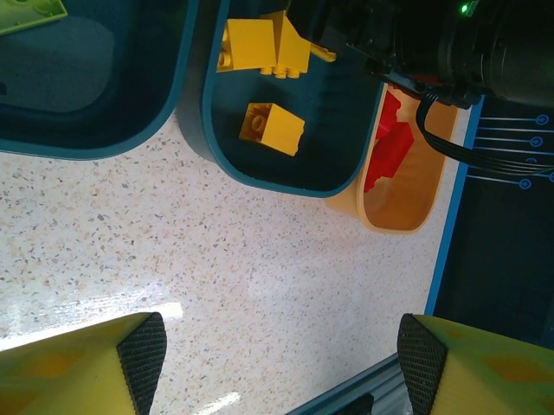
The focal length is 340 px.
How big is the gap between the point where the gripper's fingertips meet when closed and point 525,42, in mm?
142

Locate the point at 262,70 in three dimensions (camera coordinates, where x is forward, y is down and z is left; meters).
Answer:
(0.263, -0.107, 0.011)

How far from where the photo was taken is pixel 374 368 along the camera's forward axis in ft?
1.826

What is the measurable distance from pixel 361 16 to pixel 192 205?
177 millimetres

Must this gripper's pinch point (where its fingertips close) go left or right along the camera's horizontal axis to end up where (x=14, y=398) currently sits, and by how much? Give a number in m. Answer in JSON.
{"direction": "left", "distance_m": 0.046}

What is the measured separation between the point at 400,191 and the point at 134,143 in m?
0.344

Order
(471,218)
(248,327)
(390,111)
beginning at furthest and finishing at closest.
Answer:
(471,218)
(390,111)
(248,327)

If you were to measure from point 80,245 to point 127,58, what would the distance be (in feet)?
0.410

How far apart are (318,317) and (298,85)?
0.897ft

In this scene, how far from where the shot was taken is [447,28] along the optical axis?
15.5 cm

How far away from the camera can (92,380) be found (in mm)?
59

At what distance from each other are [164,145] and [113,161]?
0.120ft

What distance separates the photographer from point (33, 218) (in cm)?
20.2

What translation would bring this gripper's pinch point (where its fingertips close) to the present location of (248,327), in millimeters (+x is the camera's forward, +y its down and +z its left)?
(248, 88, 30)

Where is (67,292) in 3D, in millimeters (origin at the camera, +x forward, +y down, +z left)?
(223, 57, 140)

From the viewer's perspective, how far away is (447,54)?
0.522ft

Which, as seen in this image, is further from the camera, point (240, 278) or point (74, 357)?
point (240, 278)

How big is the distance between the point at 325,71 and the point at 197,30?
0.157 m

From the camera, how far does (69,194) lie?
21.1 centimetres

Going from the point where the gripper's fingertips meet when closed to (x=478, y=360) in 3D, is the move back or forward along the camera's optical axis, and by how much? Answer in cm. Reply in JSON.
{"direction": "back", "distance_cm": 2.8}

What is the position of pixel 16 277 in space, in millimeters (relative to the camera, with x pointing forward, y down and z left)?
(202, 43, 158)

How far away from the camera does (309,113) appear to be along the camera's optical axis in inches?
12.61

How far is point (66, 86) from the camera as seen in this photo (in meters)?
0.195

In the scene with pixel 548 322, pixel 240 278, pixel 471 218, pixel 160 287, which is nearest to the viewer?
pixel 160 287

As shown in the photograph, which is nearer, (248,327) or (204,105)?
(204,105)

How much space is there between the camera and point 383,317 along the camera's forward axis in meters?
0.532

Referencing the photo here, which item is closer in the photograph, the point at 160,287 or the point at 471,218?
the point at 160,287
